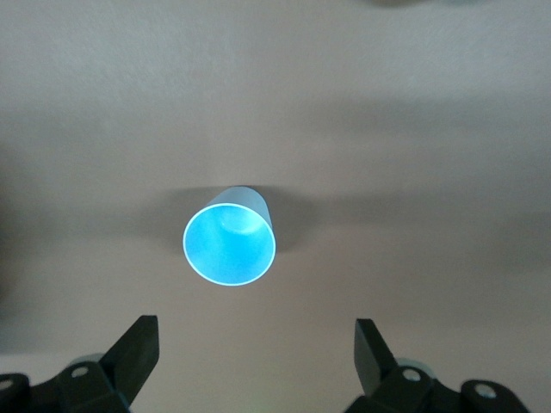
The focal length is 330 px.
1. Which direction and how far sideways to align the fingertips with the cup?
left 0.041 meters
2. How far should the end effector advance along its axis to be level with the cup?
0.178 meters
